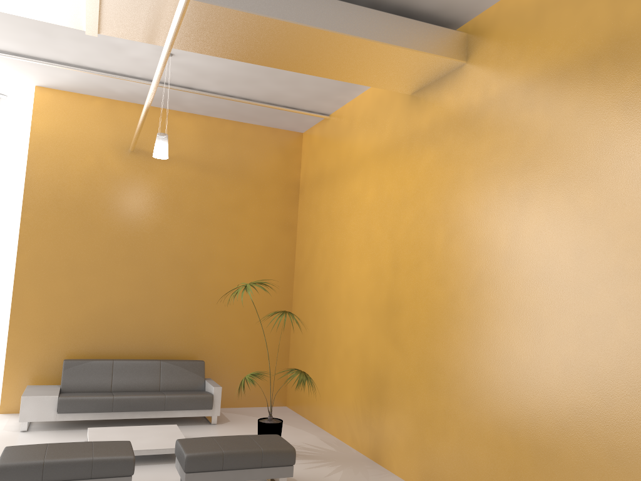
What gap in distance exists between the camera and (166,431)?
638 cm

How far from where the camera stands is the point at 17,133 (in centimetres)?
796

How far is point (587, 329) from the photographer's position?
376 cm

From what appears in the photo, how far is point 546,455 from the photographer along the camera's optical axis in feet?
13.1

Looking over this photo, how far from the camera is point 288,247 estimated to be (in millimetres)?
9101

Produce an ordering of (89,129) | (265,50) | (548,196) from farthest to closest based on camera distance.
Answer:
(89,129)
(265,50)
(548,196)

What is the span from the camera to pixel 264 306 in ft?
29.1

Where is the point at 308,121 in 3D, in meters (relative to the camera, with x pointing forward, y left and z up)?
(8.72, 0.18, 1.86)

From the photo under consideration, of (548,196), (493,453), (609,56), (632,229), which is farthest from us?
(493,453)

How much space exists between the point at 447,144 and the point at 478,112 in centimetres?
50

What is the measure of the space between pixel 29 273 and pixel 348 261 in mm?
4376

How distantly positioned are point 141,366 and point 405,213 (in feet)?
14.1

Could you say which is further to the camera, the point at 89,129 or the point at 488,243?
the point at 89,129

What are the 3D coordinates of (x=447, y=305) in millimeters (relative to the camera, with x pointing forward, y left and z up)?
(5216, -1197, -615)

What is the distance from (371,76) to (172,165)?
13.0 ft

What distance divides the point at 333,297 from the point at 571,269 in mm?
4058

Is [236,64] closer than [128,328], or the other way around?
[236,64]

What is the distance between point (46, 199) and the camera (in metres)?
7.75

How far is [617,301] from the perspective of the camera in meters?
3.56

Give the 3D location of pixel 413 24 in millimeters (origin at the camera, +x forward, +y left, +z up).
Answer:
(5073, -849, 1971)

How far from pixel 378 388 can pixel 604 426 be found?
2.98m

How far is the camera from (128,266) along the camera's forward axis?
811 cm

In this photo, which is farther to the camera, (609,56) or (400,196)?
(400,196)
